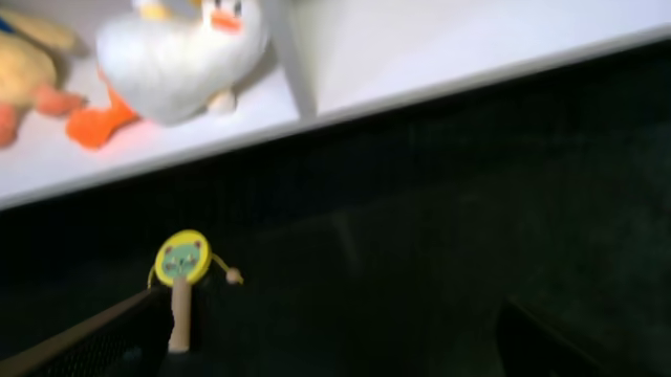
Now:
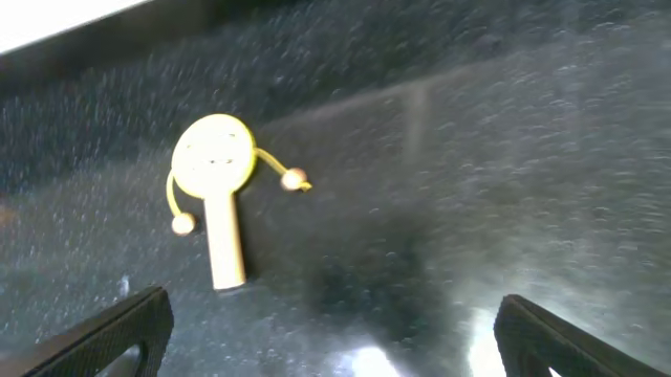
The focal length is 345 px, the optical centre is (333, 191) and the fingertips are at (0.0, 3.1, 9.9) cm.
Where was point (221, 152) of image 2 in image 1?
[188, 255]
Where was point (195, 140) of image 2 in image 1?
[172, 246]
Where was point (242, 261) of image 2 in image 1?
[189, 333]
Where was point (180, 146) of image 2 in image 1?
[162, 249]
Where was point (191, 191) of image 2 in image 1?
[164, 280]
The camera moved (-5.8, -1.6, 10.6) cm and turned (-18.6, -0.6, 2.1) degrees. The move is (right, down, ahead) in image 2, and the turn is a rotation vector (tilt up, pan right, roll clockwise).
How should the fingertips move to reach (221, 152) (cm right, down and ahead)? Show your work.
Match in image 1: (188, 255)
Lens distortion: small
With the camera's turn undone = (188, 255) rotated by (18.6, 0.6, -2.1) degrees = (194, 147)
Parallax in x = 194 - 221 = -27 px
Pixels from centre = 194 - 333 = -139 px
Depth = (focal length * move right - pixels from centre * move ahead) / parallax = (345 * (-5.8) - (-139) * 10.6) / (-27) = (-2001 - (-1473.4)) / (-27) = -527.6 / (-27) = 19.5 cm
Right of the camera = (x - centre x) * depth / focal length = (221 - 333) * 19.5 / 345 = -6.3 cm
Down from the camera = (y - centre y) * depth / focal length = (152 - 191) * 19.5 / 345 = -2.2 cm
From the fingertips = (right, down, depth) - fingertips = (-6.3, -2.2, 19.5) - (0.0, 3.1, 9.9) = (-6.3, -5.3, 9.6) cm
Is that point where the fingertips would close? no
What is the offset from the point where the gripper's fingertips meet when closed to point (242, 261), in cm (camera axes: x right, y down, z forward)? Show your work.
Match in image 1: (189, 333)
Lens distortion: small
With the camera's turn undone = (189, 333) rotated by (18.6, 0.6, -2.1) degrees = (207, 218)
Parallax in y = 218 - 261 = -43 px
Pixels from centre = 218 - 191 = 27 px
Depth = (focal length * move down - pixels from centre * move ahead) / parallax = (345 * (-1.6) - 27 * 10.6) / (-43) = (-552 - 286.2) / (-43) = -838.2 / (-43) = 19.5 cm
Right of the camera = (x - centre x) * depth / focal length = (242 - 333) * 19.5 / 345 = -5.1 cm
Down from the camera = (y - centre y) * depth / focal length = (261 - 191) * 19.5 / 345 = 4.0 cm
From the fingertips = (right, down, depth) - fingertips = (-5.1, 4.0, 19.5) - (0.0, 3.1, 9.9) = (-5.1, 0.9, 9.6) cm
Is that point where the fingertips would close? no
